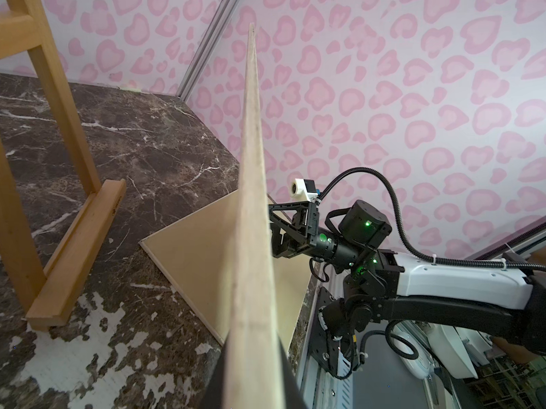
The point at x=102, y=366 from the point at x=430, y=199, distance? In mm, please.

approx 826 millimeters

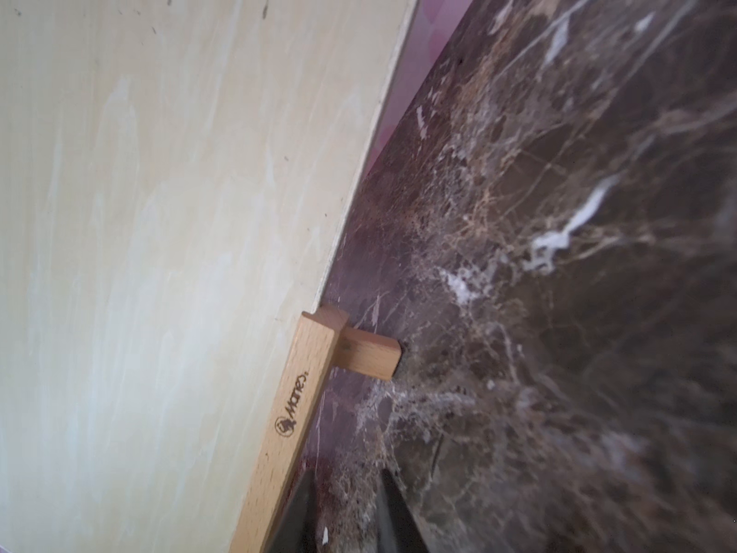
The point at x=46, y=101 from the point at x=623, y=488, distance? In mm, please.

approx 212 millimeters

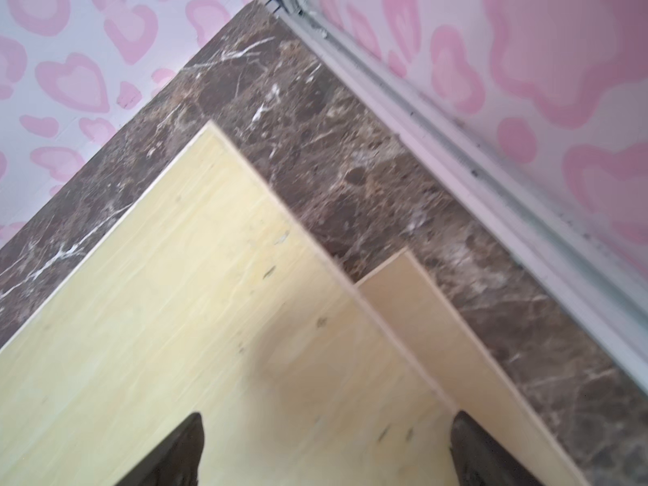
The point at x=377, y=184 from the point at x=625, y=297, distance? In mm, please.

approx 162 millimeters

